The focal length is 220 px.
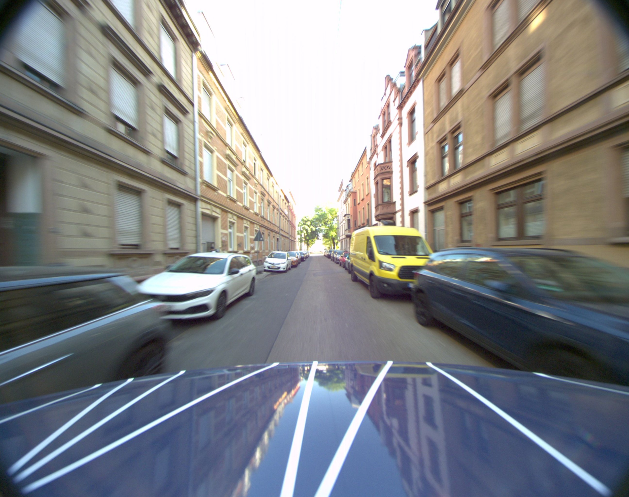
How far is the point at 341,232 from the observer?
5759 centimetres

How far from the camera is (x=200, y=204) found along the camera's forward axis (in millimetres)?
10814

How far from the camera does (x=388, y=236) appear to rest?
7.53 m

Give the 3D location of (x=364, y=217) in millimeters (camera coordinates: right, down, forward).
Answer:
(6432, -4456, 28994)

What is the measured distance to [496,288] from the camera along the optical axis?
275 centimetres

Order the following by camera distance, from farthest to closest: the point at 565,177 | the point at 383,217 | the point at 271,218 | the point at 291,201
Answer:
the point at 291,201, the point at 271,218, the point at 383,217, the point at 565,177

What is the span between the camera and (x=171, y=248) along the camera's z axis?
8.94m

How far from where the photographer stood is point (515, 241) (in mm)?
7371

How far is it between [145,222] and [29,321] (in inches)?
274

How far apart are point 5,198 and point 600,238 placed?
1281 cm

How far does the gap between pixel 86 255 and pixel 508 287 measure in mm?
8420

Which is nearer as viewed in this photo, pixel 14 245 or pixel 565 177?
pixel 14 245

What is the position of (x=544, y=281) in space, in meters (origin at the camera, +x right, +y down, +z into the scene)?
(2.61, 0.35, 2.52)

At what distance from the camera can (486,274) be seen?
3.02 m

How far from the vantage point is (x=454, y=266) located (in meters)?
3.76

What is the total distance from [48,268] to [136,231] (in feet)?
9.00

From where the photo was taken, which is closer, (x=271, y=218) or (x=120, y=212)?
(x=120, y=212)

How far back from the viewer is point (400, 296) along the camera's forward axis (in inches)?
231

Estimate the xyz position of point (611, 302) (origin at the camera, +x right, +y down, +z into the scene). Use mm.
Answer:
(2990, 525, 2236)

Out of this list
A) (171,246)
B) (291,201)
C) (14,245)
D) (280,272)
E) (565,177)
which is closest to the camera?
(14,245)

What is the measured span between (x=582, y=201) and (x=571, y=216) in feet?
1.32

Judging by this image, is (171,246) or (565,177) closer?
(565,177)

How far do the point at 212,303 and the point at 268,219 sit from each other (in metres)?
23.4
